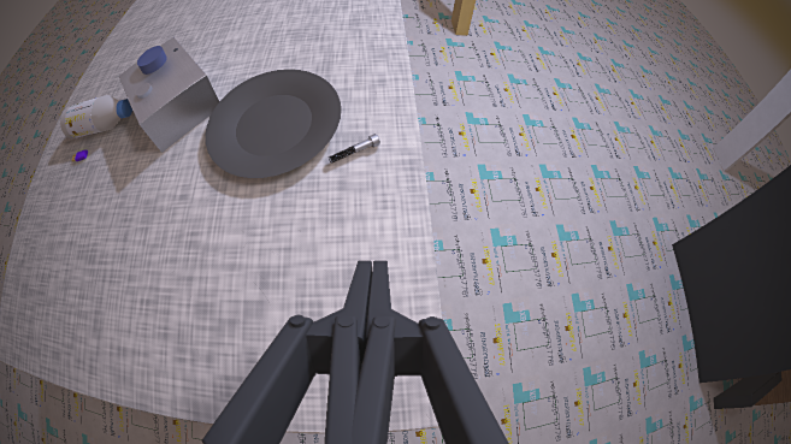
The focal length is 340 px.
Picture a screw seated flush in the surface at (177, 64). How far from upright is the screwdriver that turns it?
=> 0°
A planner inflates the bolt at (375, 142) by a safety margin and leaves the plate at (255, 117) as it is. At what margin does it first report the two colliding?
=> 0.4 inches
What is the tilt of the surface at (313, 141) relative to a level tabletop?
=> 19°
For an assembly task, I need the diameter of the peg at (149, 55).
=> 1.8 inches
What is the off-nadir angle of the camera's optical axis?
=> 24°
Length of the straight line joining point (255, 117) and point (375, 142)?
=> 6.9 inches
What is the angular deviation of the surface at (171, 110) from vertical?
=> 1°
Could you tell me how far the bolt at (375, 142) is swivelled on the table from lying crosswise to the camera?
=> 30°
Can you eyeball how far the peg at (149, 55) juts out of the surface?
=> 0.7 inches
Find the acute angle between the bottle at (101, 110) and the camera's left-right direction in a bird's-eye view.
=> 3°
